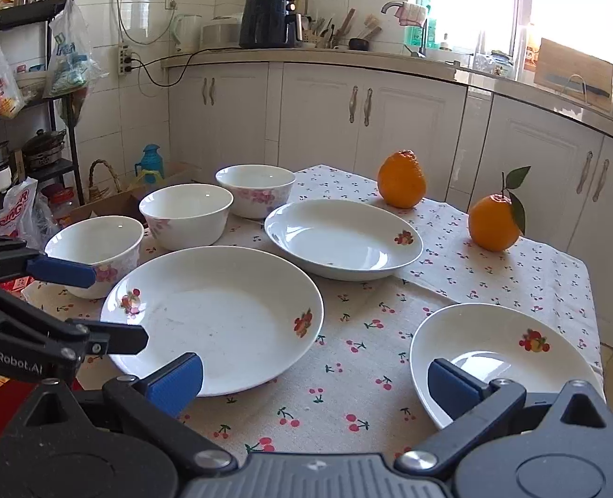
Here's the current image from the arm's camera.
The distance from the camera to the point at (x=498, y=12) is 118.6 centimeters.
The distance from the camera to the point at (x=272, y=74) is 136.1 centimeters.
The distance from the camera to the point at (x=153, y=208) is 40.0 centimeters.
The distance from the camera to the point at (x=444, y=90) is 100.1 centimeters.
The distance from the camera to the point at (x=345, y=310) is 32.4 centimeters.
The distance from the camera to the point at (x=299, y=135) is 141.1 centimeters.
